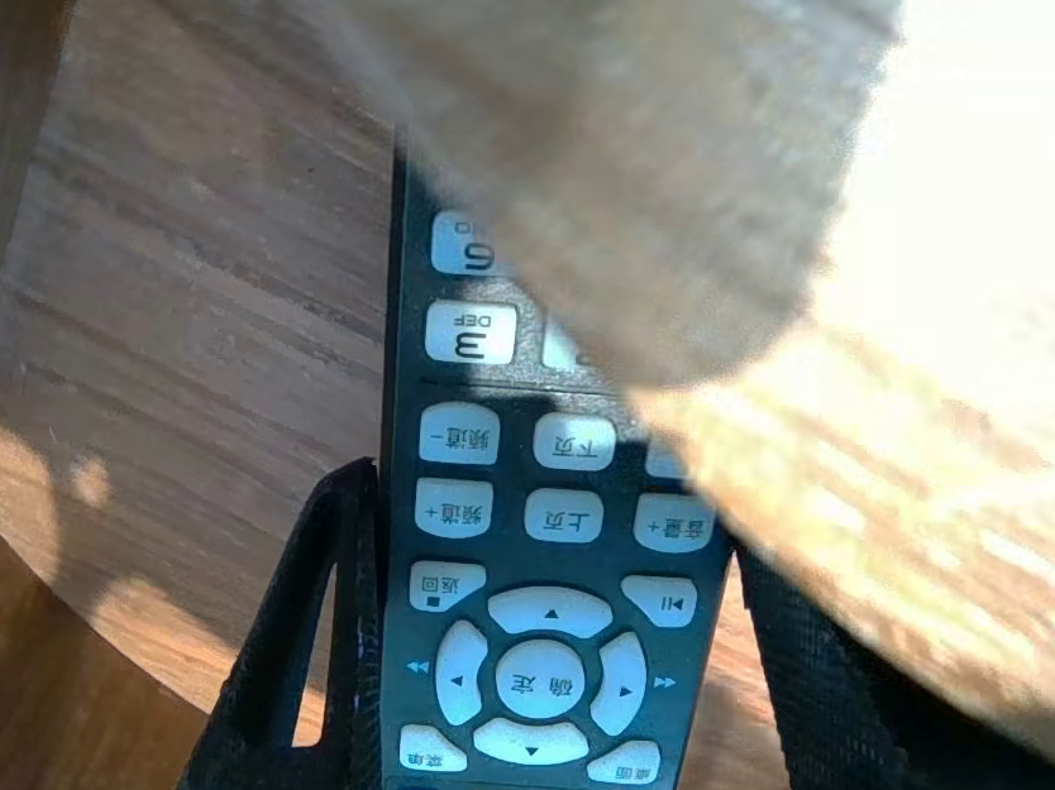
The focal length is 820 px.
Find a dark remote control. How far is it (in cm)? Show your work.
Position in the image: (547, 607)
Opposite edges: (386, 535), (725, 538)
Span in pixels = √((725 - 386)² + (538 - 535)²) = 339 px
Actual span ≈ 4.3 cm
Depth = focal length · actual span / span in pixels = 820 · 4.3 / 339 = 10.4 cm
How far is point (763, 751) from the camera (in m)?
0.21
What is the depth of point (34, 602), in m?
0.19
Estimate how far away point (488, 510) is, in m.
0.10
